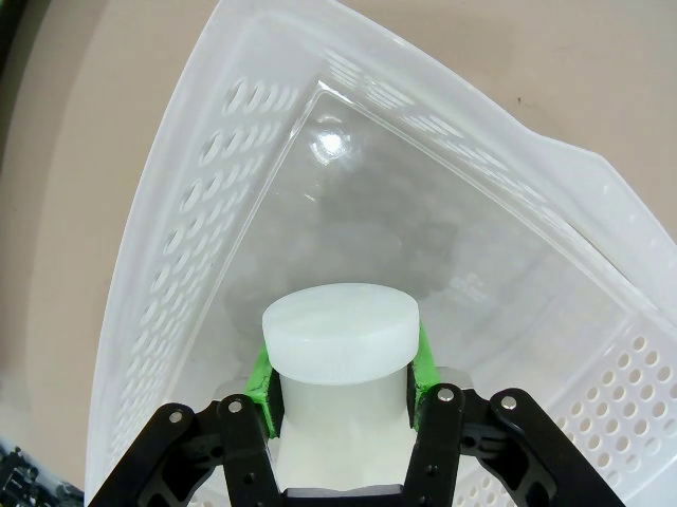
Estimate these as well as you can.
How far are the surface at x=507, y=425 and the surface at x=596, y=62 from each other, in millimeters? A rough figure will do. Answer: Best guess: 134 millimetres.
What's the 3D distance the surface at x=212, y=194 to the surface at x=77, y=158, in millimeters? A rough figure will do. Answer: Close to 94 millimetres.
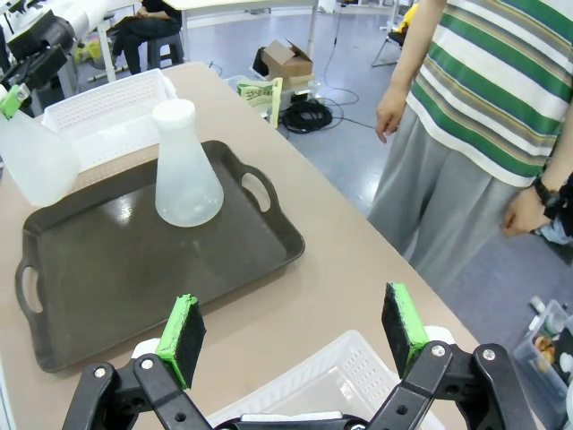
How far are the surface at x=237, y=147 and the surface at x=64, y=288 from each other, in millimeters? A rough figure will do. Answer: Best guess: 387 millimetres.
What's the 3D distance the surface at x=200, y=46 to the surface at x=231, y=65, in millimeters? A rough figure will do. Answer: Close to 689 millimetres.
